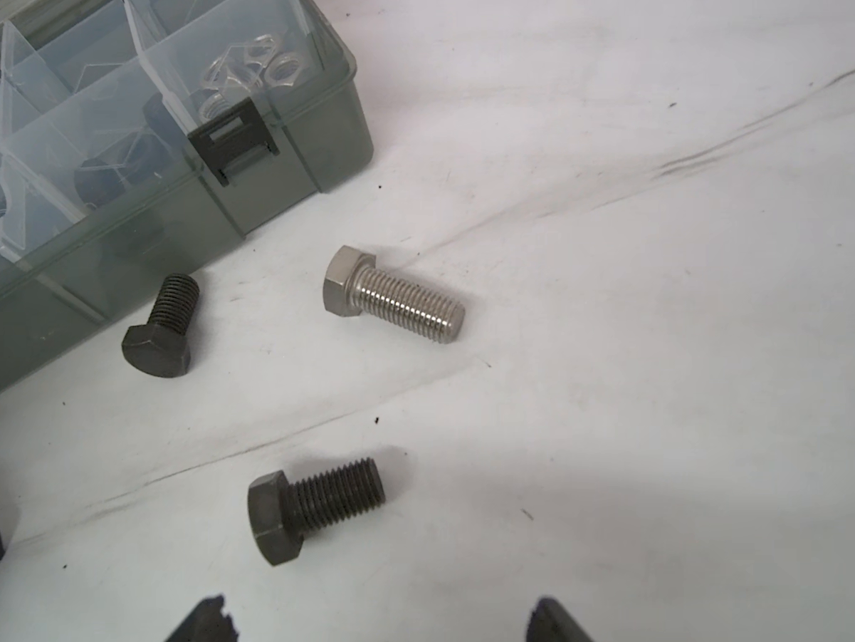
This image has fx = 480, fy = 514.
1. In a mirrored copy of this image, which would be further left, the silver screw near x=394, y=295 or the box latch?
The silver screw
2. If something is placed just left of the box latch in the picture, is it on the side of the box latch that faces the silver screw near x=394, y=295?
No
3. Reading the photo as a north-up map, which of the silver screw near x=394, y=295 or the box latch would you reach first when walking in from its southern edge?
The silver screw
